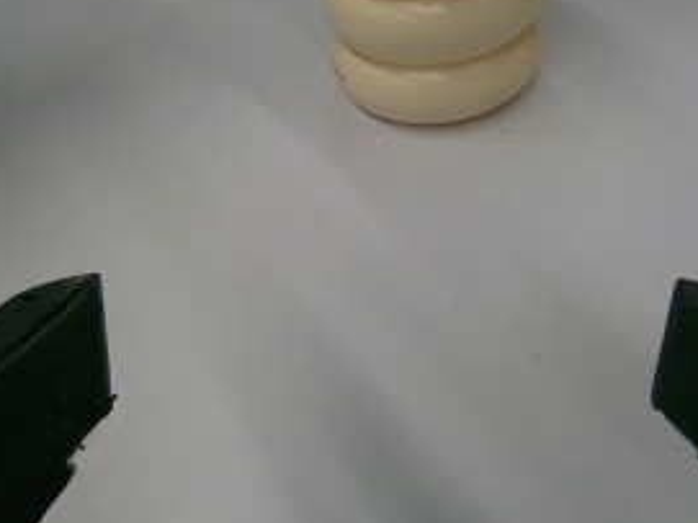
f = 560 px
1. Using depth, how far is the point at (534, 501) from the point at (421, 403)?
Options: 44 millimeters | 25 millimeters
44 millimeters
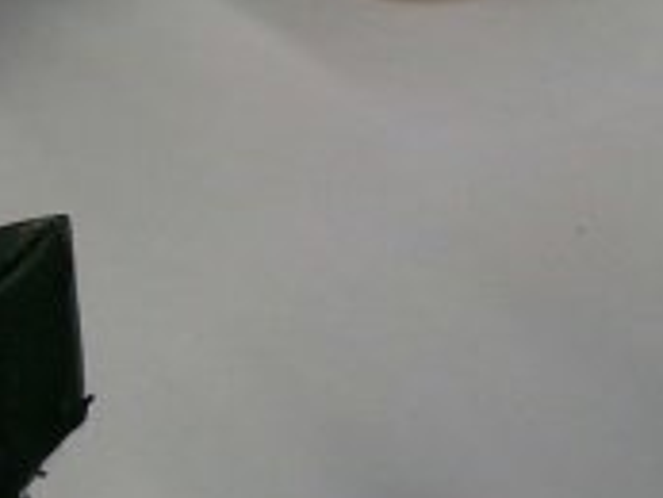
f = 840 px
2. Using depth, how far is the point at (507, 404) from the point at (549, 270)?
Options: 22 millimeters | 39 millimeters
39 millimeters
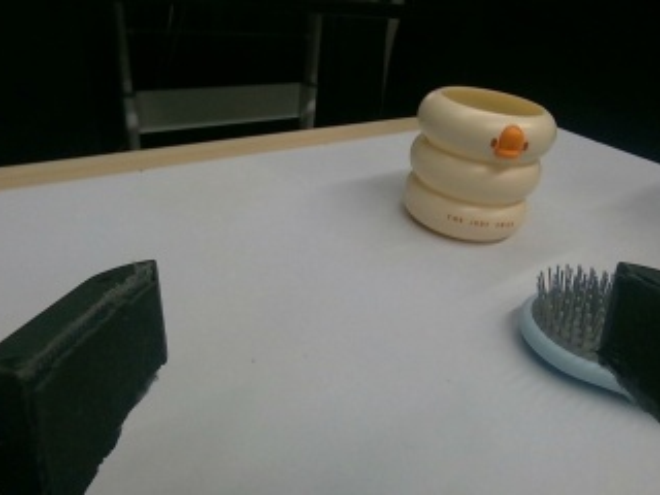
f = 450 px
3. Using depth, how far is the point at (120, 178) from the point at (122, 79)?
Options: 658 millimeters | 1247 millimeters
1247 millimeters
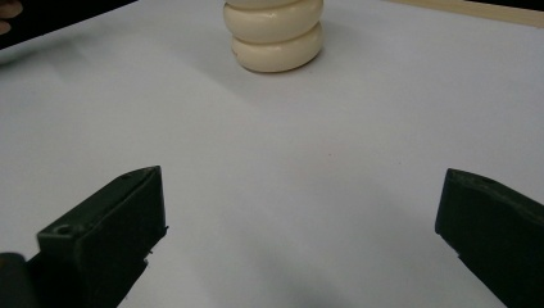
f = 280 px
4. Using depth, how far is the point at (430, 130) from the point at (22, 86)?
Options: 916 millimeters | 251 millimeters | 479 millimeters
479 millimeters
